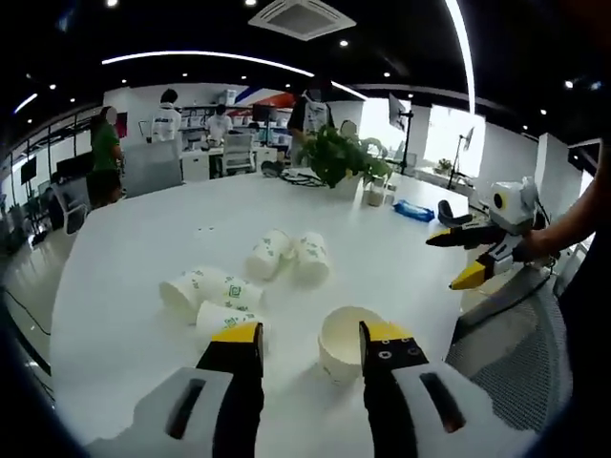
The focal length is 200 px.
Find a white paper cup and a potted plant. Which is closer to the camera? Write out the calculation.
White paper cup: pixel (312, 260), depth ≈ 34.5 cm
Potted plant: pixel (338, 157), depth ≈ 70.8 cm
Compare the depths: 34.5 < 70.8
Closer to the camera: white paper cup
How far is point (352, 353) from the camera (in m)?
0.151
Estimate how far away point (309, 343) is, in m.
0.247
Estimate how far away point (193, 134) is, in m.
3.880
